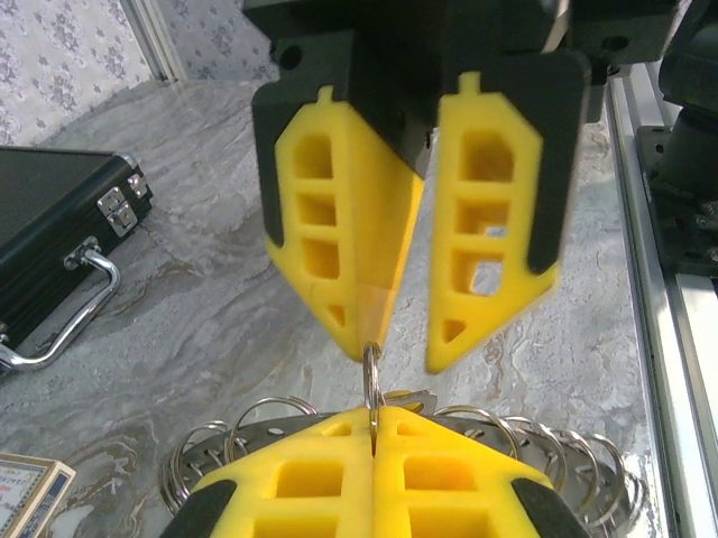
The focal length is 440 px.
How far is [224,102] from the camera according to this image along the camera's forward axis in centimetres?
62.3

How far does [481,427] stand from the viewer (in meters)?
0.230

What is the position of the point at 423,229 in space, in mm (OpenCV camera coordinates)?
(50, -34, 374)

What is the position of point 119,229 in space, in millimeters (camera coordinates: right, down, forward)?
(-223, -37, 398)

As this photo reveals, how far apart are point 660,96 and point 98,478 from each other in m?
0.630

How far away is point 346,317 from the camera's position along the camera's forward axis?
0.352 ft

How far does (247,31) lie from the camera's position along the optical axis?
71.8cm

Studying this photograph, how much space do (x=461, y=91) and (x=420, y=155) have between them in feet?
0.192

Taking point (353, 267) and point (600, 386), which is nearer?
point (353, 267)

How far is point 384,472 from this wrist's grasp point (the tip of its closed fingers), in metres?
0.027

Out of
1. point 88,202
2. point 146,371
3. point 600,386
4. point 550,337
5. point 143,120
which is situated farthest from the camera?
point 143,120

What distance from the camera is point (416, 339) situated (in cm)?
29.6

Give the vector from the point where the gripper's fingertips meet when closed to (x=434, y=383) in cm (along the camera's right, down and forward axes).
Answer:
(4.2, 3.5, 17.7)

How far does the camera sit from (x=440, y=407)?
0.259 metres

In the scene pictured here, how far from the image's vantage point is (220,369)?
0.297m

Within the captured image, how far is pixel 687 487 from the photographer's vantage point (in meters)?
0.214

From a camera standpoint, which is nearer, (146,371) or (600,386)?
(600,386)

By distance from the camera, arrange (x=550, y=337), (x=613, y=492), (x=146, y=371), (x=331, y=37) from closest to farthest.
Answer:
(x=331, y=37) → (x=613, y=492) → (x=550, y=337) → (x=146, y=371)

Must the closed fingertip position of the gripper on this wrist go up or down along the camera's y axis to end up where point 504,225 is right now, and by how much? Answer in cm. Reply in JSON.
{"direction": "up", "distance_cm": 4.5}

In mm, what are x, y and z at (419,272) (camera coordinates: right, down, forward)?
(42, 2, 339)

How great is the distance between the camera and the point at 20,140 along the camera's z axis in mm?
594

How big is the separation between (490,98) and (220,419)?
253mm

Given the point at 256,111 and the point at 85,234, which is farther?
the point at 85,234

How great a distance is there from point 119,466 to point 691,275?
39.4 centimetres

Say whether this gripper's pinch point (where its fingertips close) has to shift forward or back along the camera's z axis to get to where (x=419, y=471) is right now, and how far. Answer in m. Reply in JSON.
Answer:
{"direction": "back", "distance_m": 0.021}

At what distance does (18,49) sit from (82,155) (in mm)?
314

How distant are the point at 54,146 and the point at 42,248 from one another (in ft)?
1.134
